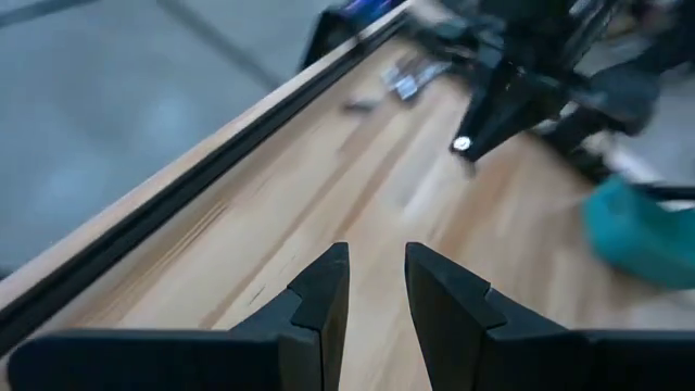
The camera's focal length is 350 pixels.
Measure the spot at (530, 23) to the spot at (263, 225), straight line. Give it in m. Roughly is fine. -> 0.29 m
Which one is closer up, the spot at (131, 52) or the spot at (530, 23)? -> the spot at (530, 23)
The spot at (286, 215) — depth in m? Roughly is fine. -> 0.37 m
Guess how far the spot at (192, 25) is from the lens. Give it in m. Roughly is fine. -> 1.68 m
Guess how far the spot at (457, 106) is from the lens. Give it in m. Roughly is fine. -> 0.60 m
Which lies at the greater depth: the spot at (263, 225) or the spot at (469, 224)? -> the spot at (469, 224)
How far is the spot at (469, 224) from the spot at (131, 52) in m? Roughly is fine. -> 1.60 m
